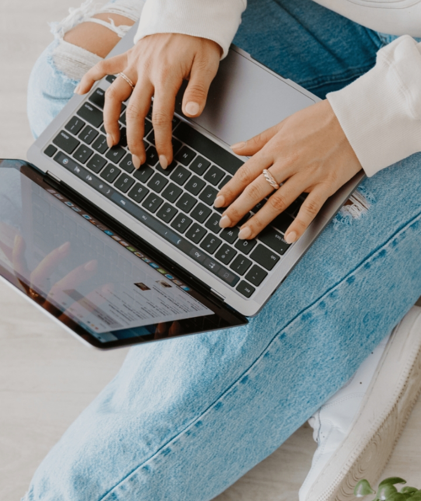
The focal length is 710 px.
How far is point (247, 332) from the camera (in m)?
0.778
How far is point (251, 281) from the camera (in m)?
0.723
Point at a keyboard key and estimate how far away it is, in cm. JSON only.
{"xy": [208, 148], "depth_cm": 76.2}
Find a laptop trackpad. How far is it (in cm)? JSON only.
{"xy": [247, 100], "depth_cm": 76.9}
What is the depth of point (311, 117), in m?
0.740
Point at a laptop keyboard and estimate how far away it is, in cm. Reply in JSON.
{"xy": [173, 192], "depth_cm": 75.4}
